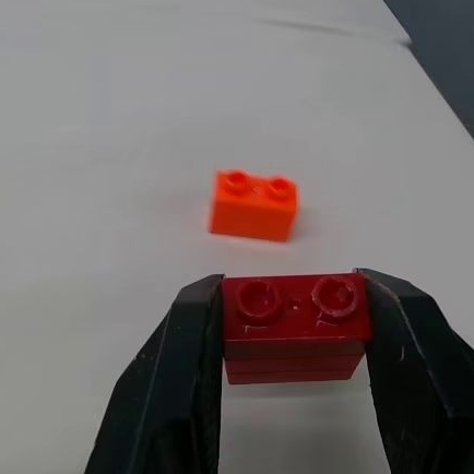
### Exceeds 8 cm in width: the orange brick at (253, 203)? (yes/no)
No

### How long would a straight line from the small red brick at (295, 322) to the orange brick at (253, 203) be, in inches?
In the real scene, the small red brick at (295, 322) and the orange brick at (253, 203) are separated by 3.1 in, point to point.

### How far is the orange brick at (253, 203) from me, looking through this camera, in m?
The estimated depth of the orange brick at (253, 203) from the camera is 0.159 m.

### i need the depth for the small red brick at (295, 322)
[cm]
The distance from the camera to the small red brick at (295, 322) is 8.7 cm.

